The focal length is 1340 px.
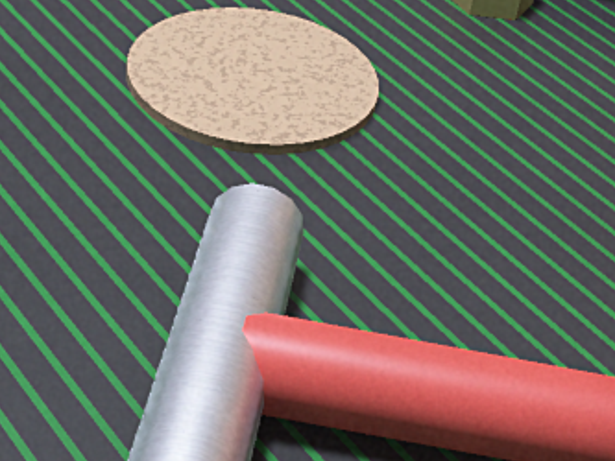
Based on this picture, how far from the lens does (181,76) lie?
0.450 meters

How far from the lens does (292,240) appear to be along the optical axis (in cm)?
36.4

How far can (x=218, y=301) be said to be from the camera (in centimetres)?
33.2

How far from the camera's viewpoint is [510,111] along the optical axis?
0.467m

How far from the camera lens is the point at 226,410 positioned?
306 mm

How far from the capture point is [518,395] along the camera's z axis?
32.2 cm

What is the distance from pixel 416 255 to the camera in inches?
15.65

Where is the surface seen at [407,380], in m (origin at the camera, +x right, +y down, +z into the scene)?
(0.024, 0.036, 0.322)

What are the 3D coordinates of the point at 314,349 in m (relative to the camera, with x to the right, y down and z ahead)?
(0.002, 0.029, 0.325)

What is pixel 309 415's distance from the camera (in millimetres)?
328

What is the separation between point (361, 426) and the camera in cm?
32.8
